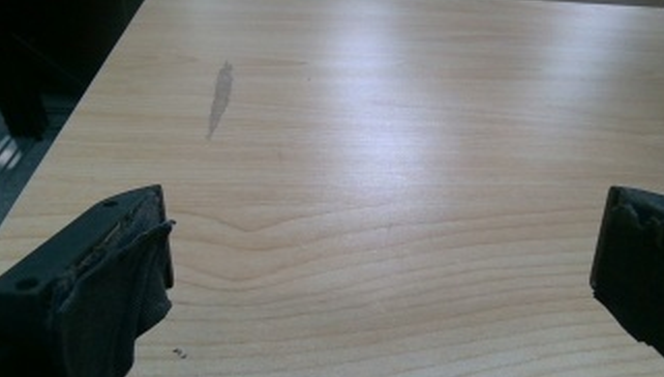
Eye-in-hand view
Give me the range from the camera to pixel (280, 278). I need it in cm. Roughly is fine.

It's about 16 centimeters away.

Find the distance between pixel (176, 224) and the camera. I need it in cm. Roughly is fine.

It's roughly 18 centimeters from the lens.

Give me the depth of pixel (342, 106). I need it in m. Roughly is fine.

Looks like 0.26 meters.

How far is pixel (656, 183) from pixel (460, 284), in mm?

Around 141 millimeters, point to point.

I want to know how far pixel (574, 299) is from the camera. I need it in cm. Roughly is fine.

About 16 centimeters from the camera.

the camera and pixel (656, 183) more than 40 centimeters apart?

no

